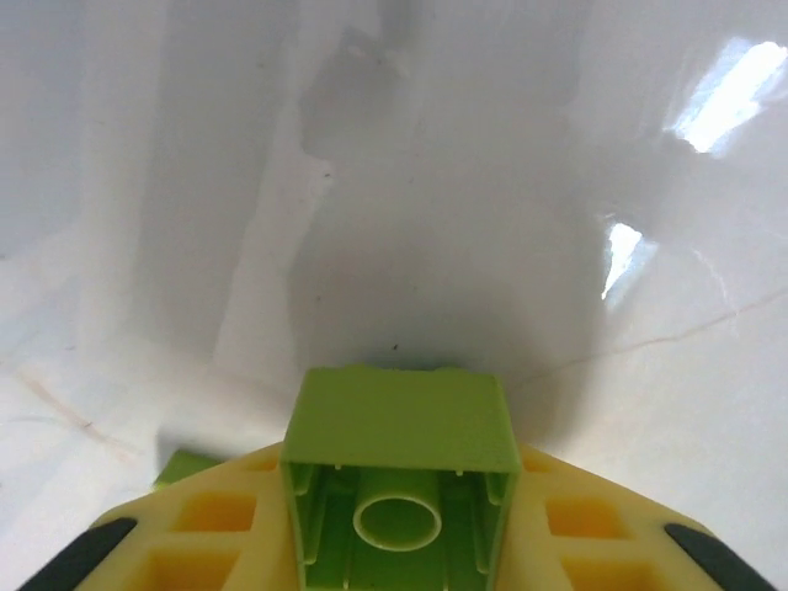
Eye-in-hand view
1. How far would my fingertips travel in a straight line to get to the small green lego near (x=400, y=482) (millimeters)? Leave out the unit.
19
